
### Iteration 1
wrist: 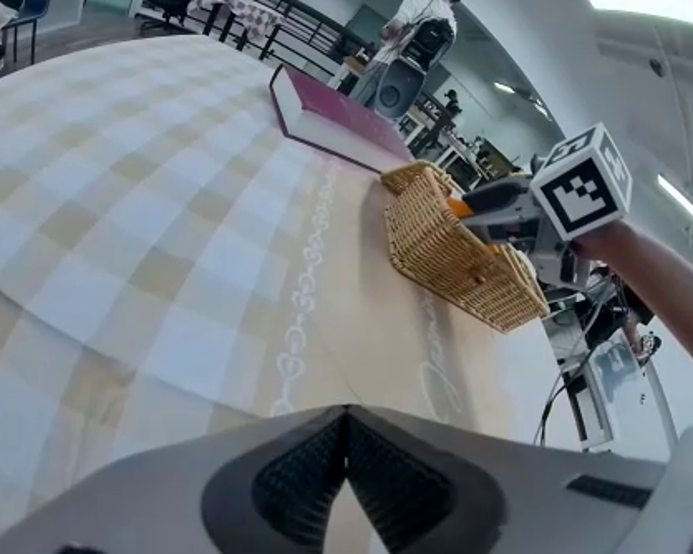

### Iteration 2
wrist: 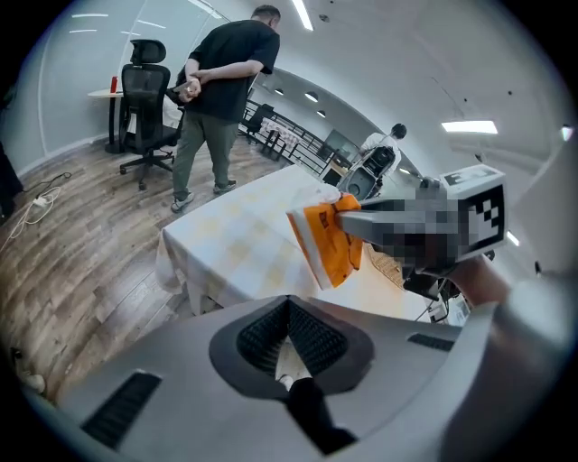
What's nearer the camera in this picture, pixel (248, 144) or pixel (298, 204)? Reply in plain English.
That would be pixel (298, 204).
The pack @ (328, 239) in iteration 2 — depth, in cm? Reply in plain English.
Maybe 18.4cm.
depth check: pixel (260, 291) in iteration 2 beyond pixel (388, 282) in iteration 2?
nope
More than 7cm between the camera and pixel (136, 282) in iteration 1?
yep
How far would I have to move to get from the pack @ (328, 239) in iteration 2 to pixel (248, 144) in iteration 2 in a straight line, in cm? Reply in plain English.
About 356.5cm, straight-line.
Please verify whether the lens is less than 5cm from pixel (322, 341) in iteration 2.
nope
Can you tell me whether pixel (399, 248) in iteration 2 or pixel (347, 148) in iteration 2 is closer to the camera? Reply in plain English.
Should be pixel (399, 248) in iteration 2.
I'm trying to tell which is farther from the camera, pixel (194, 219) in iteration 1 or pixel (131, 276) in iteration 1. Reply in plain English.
Pixel (194, 219) in iteration 1 is the more distant one.
